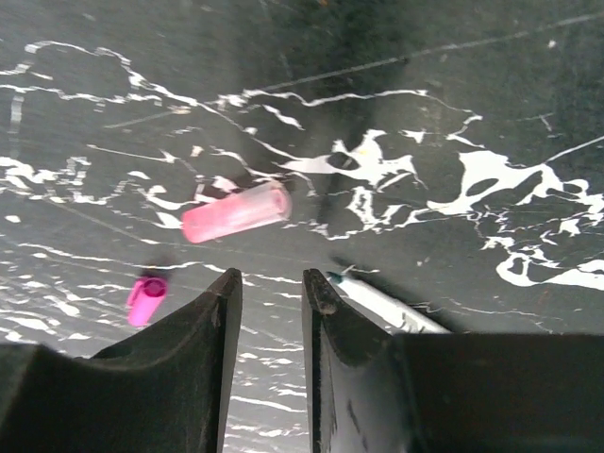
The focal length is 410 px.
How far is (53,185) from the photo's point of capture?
15.1cm

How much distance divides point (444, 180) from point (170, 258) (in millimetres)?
118

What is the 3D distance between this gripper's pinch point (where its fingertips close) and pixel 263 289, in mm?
42

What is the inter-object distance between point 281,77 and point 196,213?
0.198 ft

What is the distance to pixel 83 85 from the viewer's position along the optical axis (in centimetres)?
11.6

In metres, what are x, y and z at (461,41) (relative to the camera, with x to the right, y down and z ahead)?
(0.036, -0.042, 0.094)

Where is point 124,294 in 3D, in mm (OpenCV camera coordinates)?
(-94, 36, 212)

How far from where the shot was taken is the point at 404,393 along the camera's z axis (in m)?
0.038

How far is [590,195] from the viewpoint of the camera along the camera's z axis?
123 mm

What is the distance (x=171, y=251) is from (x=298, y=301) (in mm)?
63

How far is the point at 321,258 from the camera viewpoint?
16.4 centimetres

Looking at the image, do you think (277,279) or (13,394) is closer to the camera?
(13,394)

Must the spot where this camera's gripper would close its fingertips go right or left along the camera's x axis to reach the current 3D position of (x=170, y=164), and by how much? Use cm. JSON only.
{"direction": "left", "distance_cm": 3.2}

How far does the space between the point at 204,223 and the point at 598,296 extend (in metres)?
0.154

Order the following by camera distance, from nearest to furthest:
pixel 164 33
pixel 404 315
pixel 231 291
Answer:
pixel 164 33
pixel 231 291
pixel 404 315

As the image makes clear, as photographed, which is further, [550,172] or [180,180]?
[180,180]

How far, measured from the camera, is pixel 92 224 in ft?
0.549

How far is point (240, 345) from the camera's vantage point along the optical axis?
0.792 ft

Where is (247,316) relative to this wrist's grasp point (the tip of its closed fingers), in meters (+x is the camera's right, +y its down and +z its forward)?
(-0.017, 0.028, 0.063)

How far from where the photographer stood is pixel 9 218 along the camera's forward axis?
0.564ft

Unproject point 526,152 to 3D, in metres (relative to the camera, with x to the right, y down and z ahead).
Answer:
(0.062, -0.021, 0.115)

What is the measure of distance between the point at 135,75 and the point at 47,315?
0.659 feet

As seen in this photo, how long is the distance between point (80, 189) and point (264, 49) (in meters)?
0.094

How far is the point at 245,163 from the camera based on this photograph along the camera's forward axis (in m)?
0.131

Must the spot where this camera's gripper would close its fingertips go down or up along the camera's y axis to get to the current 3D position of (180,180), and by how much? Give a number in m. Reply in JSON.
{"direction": "up", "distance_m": 0.035}

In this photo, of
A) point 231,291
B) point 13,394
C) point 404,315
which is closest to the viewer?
point 13,394

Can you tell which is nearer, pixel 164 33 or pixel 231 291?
pixel 164 33
